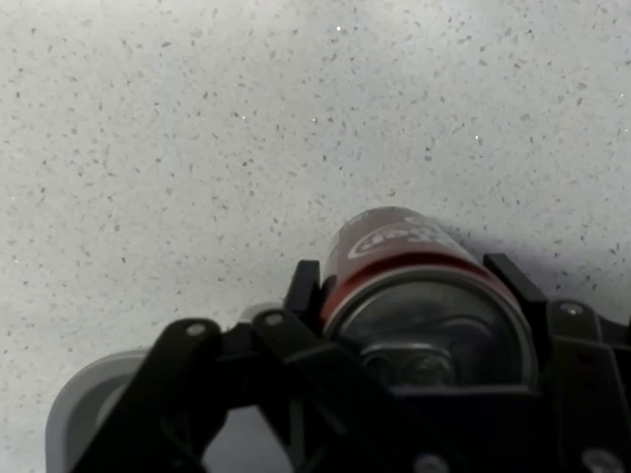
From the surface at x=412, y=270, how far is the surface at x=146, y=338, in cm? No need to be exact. Estimated: 17cm.
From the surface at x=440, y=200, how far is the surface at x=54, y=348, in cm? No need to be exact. Estimated: 21cm.
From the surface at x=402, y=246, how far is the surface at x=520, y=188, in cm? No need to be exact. Estimated: 12cm.
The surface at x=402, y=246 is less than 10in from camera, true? Yes.
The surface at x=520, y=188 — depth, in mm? 225mm or so.
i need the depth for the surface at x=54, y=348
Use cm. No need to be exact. The depth is 25cm.
